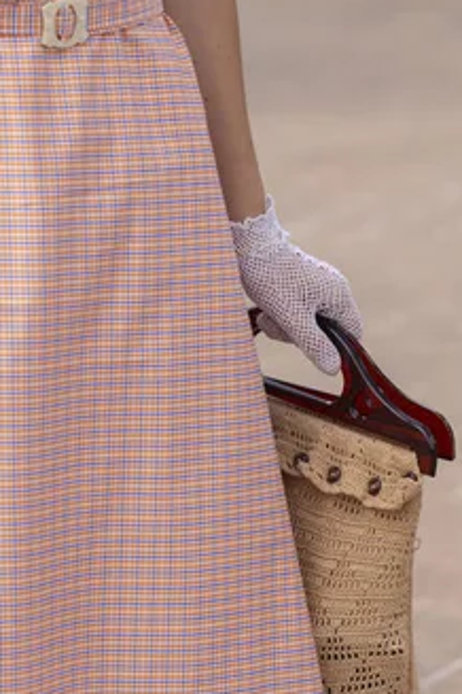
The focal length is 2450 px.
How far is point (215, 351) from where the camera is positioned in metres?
2.23

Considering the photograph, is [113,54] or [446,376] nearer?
[113,54]

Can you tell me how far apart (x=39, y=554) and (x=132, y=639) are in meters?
0.13

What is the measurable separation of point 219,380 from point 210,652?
0.82 ft

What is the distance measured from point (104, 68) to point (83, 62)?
0.07 ft

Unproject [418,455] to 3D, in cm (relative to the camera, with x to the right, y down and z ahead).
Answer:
(18, 10, 234)

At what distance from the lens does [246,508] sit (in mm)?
2255

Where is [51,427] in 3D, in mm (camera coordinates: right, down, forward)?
(-158, 71, 2159)

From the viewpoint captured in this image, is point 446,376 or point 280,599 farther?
point 446,376

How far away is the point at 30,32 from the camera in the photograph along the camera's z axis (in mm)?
2167

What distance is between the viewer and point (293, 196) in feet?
21.8

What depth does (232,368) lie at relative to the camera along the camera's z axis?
88.4 inches

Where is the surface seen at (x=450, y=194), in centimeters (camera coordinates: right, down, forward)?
(60, -42, 668)

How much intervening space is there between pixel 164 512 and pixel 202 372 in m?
0.13

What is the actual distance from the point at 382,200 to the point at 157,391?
4.47 m

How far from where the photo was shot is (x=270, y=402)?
2377 millimetres

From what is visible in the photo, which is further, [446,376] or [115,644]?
[446,376]

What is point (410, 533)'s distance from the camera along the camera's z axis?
2.36m

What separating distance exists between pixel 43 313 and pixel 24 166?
13 cm

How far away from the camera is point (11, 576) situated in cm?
215

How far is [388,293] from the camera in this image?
5.76 meters
